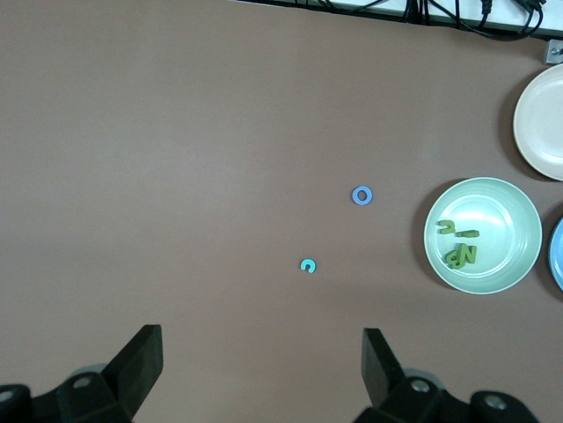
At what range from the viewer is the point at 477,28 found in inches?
23.31

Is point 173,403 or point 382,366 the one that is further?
point 173,403

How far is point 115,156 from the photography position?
0.605 m

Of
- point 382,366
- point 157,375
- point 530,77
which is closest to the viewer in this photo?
point 382,366

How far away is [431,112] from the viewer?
0.592 meters

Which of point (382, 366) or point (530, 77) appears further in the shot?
point (530, 77)

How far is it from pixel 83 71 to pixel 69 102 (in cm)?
6.0

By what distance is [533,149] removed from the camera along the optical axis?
1.911ft

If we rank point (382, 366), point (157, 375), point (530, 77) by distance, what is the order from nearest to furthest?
point (382, 366) → point (157, 375) → point (530, 77)

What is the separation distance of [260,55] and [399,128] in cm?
27.5

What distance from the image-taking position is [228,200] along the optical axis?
1.983 ft

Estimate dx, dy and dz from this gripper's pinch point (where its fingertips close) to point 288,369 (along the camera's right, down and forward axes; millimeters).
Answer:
(19, 214, 445)

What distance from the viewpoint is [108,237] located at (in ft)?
2.000

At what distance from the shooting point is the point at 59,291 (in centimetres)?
61.3

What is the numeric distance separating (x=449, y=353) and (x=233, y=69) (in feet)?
2.077

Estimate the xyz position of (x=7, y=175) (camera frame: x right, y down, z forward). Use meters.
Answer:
(-0.500, -0.071, 0.610)

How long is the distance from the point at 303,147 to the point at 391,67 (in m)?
0.206

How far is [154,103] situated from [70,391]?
0.585m

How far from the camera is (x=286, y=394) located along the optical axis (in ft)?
2.003

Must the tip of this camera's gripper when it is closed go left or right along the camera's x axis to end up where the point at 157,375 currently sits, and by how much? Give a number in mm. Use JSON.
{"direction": "left", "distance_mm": 43}

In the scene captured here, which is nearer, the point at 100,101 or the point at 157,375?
the point at 157,375

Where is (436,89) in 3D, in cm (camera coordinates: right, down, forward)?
(26.6, -21.9, 59.1)

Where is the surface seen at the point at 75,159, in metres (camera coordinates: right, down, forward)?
(-0.375, -0.101, 0.607)

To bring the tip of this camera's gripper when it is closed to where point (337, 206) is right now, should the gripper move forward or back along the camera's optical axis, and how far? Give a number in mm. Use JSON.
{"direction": "forward", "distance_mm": 436}

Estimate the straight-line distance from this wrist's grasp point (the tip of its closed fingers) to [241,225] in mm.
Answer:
448

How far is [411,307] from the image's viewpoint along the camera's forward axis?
602mm

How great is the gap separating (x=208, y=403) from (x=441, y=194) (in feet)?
1.832
